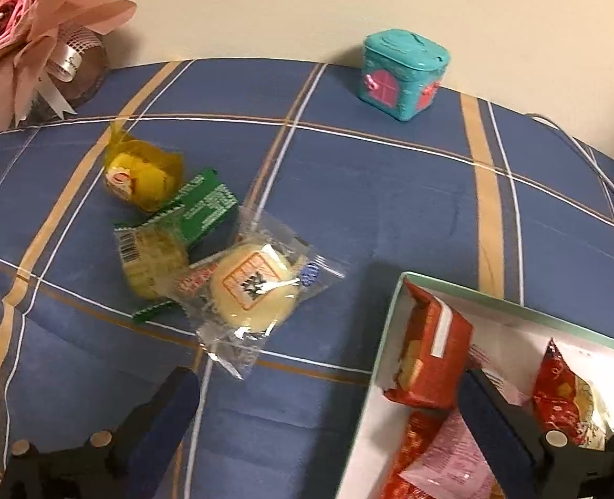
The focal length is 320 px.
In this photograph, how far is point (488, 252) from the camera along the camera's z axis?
9.81 inches

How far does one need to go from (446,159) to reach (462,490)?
293mm

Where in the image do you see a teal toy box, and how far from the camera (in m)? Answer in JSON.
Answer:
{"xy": [404, 72], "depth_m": 0.278}

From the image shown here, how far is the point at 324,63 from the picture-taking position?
1.301 feet

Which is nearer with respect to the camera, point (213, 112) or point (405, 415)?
point (405, 415)

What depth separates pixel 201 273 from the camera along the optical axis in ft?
0.62

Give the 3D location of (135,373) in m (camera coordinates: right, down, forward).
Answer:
(-0.127, 0.087, 0.199)

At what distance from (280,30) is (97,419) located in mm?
476

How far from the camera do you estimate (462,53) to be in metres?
0.34

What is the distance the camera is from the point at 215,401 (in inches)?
7.56

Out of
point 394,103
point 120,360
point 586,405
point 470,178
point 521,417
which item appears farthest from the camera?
point 394,103

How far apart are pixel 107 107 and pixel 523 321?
0.55m

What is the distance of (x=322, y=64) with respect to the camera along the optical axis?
395 mm

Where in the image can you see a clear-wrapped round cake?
(254,288)

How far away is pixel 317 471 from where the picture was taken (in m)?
0.17

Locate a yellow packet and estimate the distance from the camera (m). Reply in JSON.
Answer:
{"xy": [144, 175], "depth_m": 0.237}

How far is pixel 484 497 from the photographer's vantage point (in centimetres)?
12.3

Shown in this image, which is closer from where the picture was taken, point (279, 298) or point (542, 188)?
point (279, 298)

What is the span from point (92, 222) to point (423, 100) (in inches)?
14.47

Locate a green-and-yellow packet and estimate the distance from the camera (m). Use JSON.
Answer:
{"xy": [170, 240], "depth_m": 0.207}

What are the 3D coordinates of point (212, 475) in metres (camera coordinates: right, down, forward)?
(-0.064, 0.144, 0.166)
